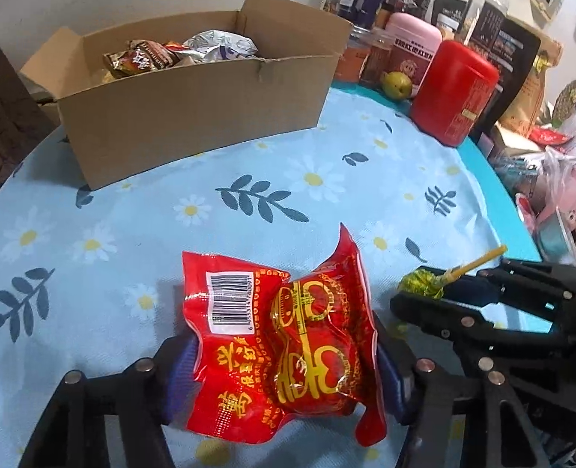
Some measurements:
Q1. i need the depth for the red snack packet seen at <284, 339>
A1. 97 mm

Q2. Identify whichever of the pink jar seen at <412, 52> and the blue daisy tablecloth seen at <155, 219> lies farther from the camera.
A2. The pink jar

Q3. From the camera, how far is point <227, 462>?
A3. 82 mm

Q4. From the camera, how far is the lollipop seen at <421, 285>?
A4. 134 mm

Q5. Where along the depth axis is point <240, 415>, counting from the camera?
A5. 84 mm

